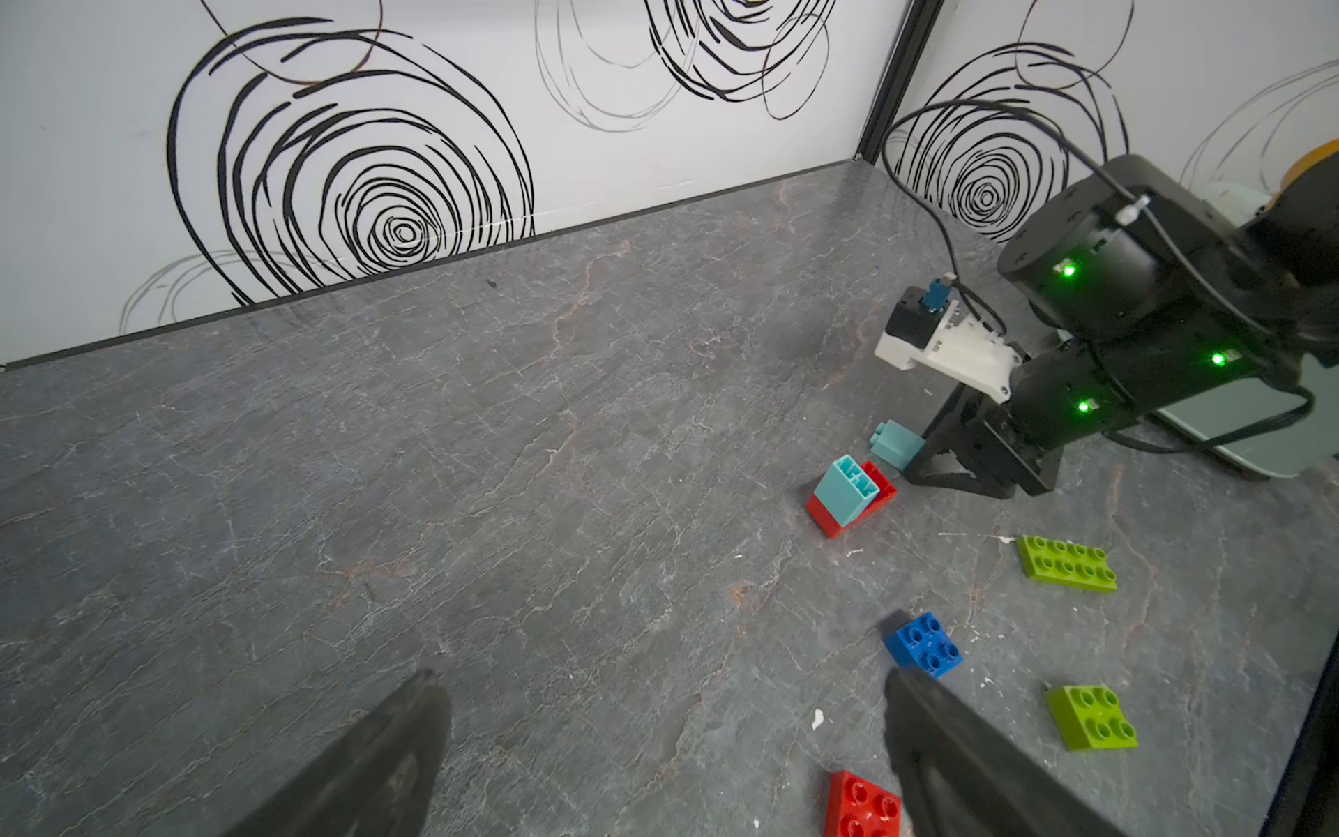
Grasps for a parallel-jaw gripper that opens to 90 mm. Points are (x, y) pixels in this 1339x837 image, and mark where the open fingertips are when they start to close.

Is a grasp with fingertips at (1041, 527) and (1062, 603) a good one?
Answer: Yes

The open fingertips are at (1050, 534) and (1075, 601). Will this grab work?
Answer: Yes

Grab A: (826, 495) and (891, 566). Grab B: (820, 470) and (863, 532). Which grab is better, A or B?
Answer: B

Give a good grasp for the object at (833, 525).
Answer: [[817, 464], [877, 530]]

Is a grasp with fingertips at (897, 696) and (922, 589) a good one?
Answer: Yes

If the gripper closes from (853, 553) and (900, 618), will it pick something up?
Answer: No

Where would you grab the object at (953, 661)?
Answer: [[894, 615], [954, 683]]

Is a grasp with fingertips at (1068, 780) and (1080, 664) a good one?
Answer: Yes

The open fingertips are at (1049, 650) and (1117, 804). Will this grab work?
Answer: Yes

